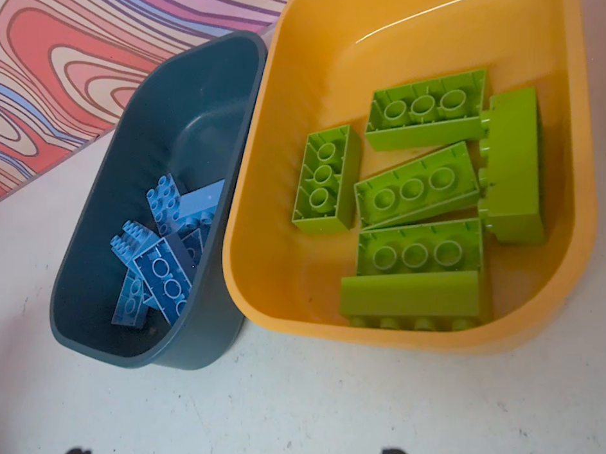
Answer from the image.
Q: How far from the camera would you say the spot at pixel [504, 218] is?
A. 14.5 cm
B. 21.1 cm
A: B
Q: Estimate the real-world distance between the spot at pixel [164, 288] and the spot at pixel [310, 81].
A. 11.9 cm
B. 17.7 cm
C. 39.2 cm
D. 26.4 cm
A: B
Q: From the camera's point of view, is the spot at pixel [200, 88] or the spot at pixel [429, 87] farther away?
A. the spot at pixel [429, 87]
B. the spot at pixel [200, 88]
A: B
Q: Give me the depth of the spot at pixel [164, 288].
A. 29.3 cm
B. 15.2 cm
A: A
